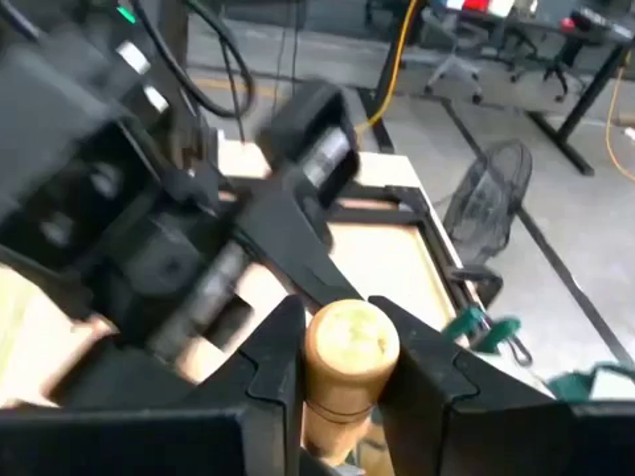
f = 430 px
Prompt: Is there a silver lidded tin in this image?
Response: no

Prompt: round wooden handle visible?
Response: yes

